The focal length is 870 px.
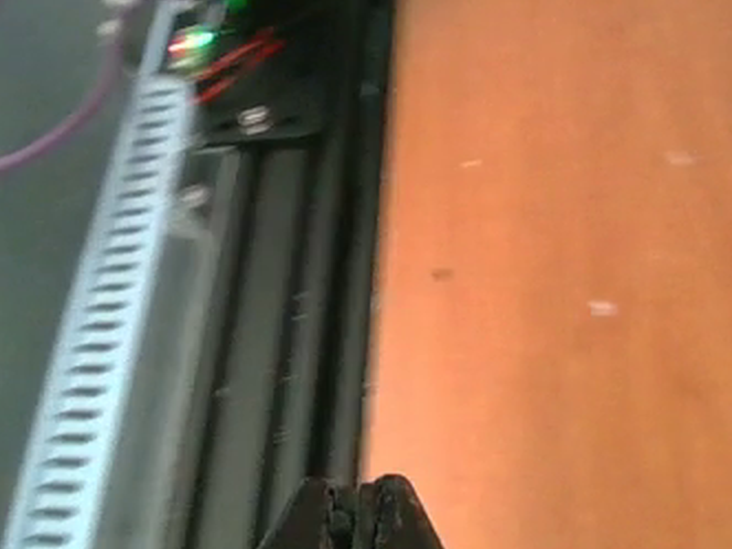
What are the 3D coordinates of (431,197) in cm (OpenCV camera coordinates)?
(3.1, -3.7, 41.0)

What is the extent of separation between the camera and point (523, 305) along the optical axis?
37.5 centimetres

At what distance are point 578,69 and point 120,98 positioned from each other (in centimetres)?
25.4

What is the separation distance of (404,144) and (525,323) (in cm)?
11.4

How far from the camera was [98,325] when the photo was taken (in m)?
0.42

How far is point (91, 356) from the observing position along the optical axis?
1.351 ft

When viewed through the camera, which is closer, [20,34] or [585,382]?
[585,382]

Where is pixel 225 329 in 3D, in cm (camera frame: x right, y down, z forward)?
(-6.5, 2.5, 40.1)

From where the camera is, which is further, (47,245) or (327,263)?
(47,245)

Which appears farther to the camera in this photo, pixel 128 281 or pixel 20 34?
pixel 20 34

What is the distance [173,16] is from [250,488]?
11.41 inches

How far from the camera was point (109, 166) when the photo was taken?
1.523 ft

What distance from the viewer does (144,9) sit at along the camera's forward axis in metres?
0.52

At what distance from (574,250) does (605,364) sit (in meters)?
0.05

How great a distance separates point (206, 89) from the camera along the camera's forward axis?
455mm

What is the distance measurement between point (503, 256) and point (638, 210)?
6.2cm

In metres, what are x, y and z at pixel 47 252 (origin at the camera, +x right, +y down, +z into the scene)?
(-0.167, -0.012, 0.447)

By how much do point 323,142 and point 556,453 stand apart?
19.0 cm

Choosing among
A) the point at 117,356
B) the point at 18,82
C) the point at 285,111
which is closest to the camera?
the point at 117,356

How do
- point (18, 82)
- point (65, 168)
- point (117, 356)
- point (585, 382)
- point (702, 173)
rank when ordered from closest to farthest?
point (585, 382) < point (702, 173) < point (117, 356) < point (65, 168) < point (18, 82)

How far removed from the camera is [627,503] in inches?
12.96

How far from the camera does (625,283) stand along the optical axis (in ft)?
1.21

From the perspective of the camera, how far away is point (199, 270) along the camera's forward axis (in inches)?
16.53
